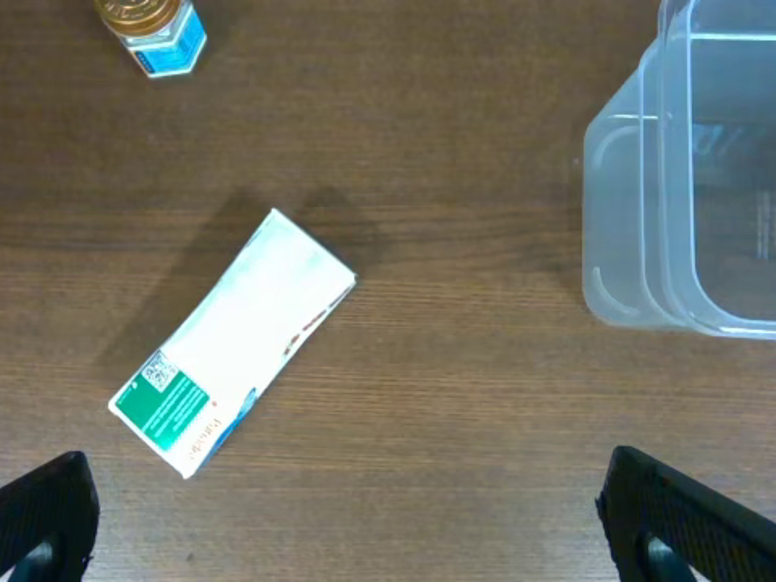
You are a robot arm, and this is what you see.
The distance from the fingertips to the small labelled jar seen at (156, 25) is 24 cm.
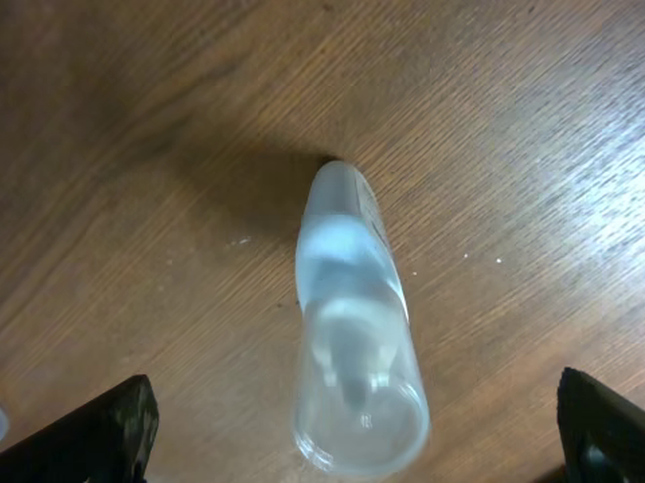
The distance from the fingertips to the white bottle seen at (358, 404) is 2 cm.
